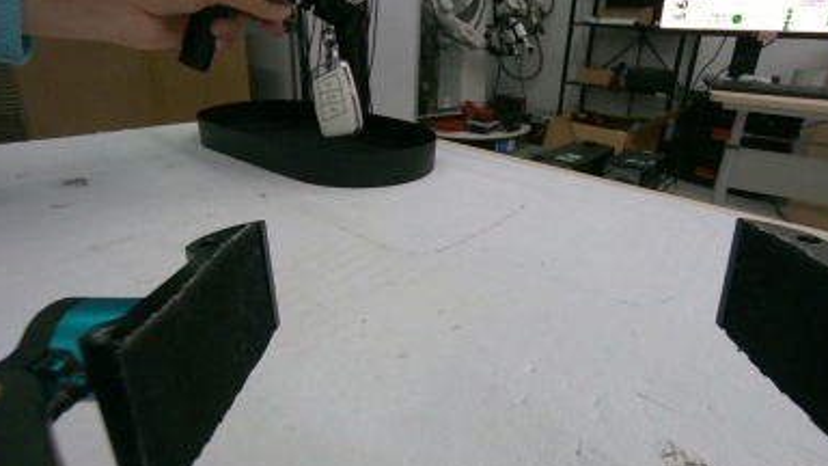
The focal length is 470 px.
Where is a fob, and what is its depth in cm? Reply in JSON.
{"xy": [337, 102], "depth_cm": 40.3}
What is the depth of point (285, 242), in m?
0.298
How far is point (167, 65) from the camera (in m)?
1.748
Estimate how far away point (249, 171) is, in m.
0.429
